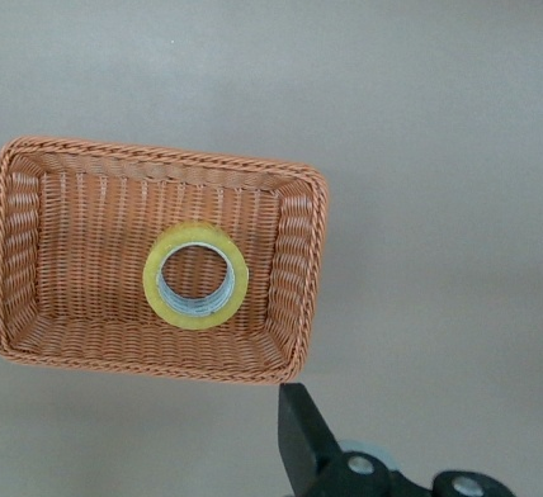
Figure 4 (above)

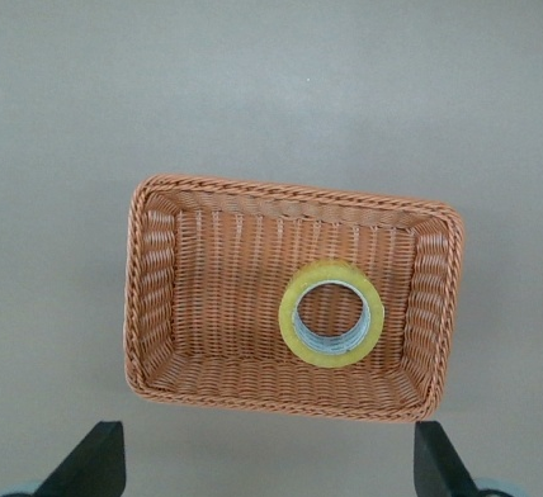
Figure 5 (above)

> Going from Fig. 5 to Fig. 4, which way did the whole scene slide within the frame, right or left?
Left.
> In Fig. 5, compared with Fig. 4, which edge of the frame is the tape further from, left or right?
Left.
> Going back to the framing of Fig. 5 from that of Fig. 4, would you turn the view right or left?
Left.
